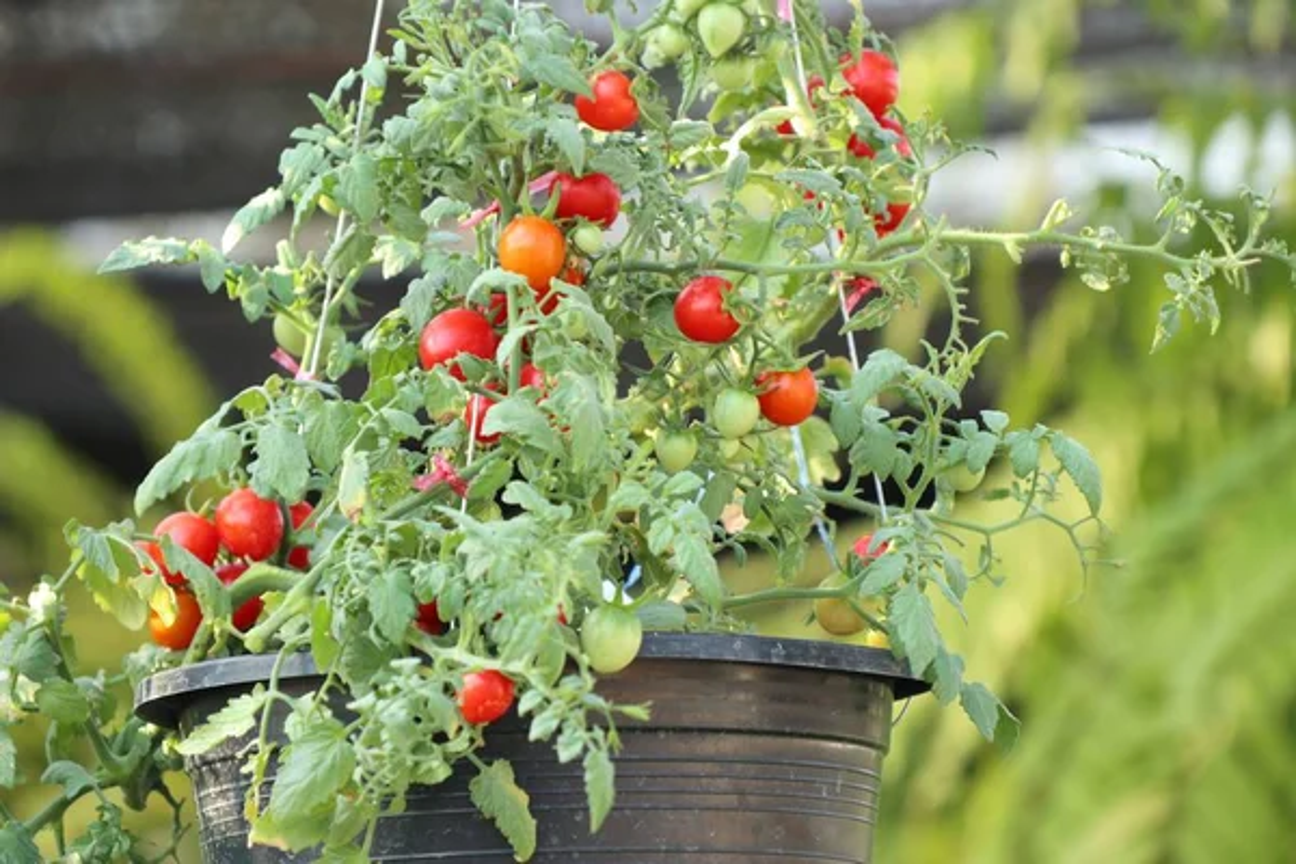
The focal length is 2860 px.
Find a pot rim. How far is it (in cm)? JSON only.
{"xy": [659, 646], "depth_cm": 97.0}
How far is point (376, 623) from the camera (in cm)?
94.8
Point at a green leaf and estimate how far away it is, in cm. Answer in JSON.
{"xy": [189, 465], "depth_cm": 102.4}
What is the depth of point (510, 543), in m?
0.91
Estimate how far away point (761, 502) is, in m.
1.10
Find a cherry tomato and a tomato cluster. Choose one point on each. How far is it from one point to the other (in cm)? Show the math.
Cherry tomato: pixel (456, 340), depth ≈ 101.9 cm
Tomato cluster: pixel (232, 541), depth ≈ 108.8 cm
Offset in the image plane ≈ 11.7 cm
Depth offset = 108.8 − 101.9 = 6.9 cm
Total distance = √(offset in the image plane² + depth offset²) = √(11.7² + 6.9²) = 13.6 cm
